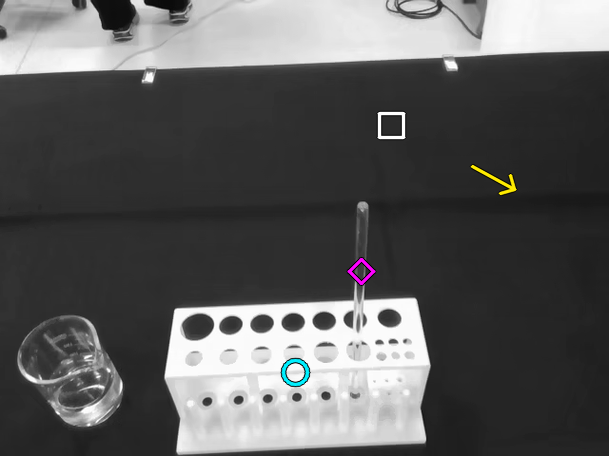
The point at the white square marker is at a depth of 868 millimeters.
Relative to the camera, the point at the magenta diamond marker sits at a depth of 447 millimeters.
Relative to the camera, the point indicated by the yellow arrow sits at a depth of 769 millimeters.
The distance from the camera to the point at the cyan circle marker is 500 millimeters.
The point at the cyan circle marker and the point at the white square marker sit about 481 millimeters from each other.
